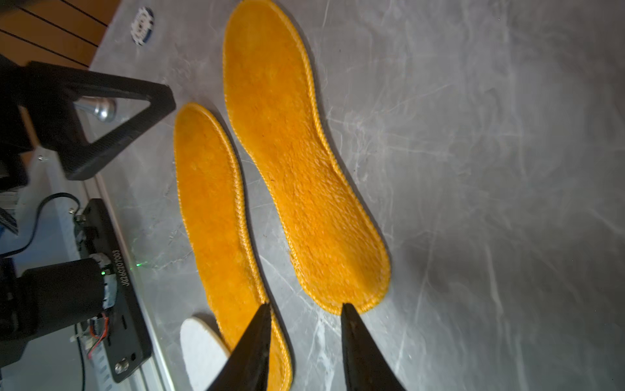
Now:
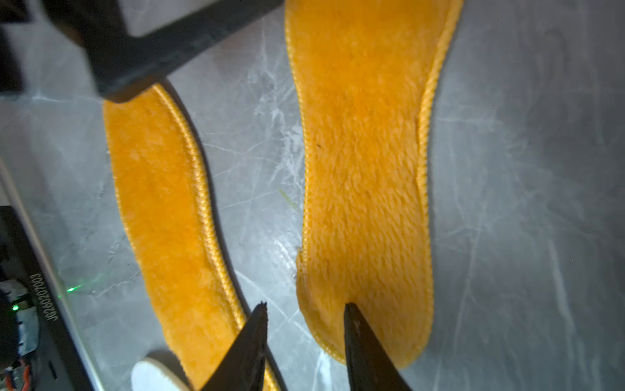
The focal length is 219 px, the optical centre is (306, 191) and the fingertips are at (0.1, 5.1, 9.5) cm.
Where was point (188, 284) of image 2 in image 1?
[226, 262]
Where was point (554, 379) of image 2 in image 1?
[487, 348]
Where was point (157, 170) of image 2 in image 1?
[208, 178]
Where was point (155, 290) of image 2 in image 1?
[202, 265]
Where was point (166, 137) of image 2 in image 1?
[216, 154]
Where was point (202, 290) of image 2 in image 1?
[235, 266]
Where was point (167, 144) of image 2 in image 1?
[216, 159]
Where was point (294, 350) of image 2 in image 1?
[298, 317]
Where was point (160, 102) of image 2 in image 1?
[213, 129]
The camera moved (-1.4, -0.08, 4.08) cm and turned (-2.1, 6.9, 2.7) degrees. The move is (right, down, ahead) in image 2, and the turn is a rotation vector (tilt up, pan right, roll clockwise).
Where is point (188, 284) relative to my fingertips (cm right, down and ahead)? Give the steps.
Same point in image 1: (226, 262)
Lens distortion: small
Without the rotation = (226, 262) rotated by (2.1, -6.9, -2.7) degrees = (199, 261)
Shift in y = 261 − 284 = -23 px
Pixels from centre = 261 − 191 = 70 px
Depth = (focal length × move down − pixels from centre × move ahead) / shift = (219 × (-0.08) − 70 × 4.08) / (-23) = (-17.52 − 285.6) / (-23) = -303.12 / (-23) = 13.2 cm
Right of the camera ≈ -7.1 cm
Down from the camera ≈ 5.2 cm
Offset = (right, down, depth) − fingertips = (-7.1, 5.2, 13.2) − (0.1, 5.1, 9.5) = (-7.2, 0.1, 3.7) cm
Between the fingers? no
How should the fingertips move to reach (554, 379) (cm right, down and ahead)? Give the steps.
Same point in image 1: (487, 348)
Lens distortion: small
Without the rotation = (487, 348) rotated by (2.1, -6.9, -2.7) degrees = (449, 317)
Shift in x = 449 − 554 = -105 px
Pixels from centre = 449 − 306 = 143 px
Depth = (focal length × move right − pixels from centre × move ahead) / shift = (219 × (-1.4) − 143 × 4.08) / (-105) = (-306.6 − 583.44) / (-105) = -890.04 / (-105) = 8.5 cm
Right of the camera ≈ 9.6 cm
Down from the camera ≈ 6.8 cm
Offset = (right, down, depth) − fingertips = (9.6, 6.8, 8.5) − (0.1, 5.1, 9.5) = (9.5, 1.7, -1.0) cm
Between the fingers? no
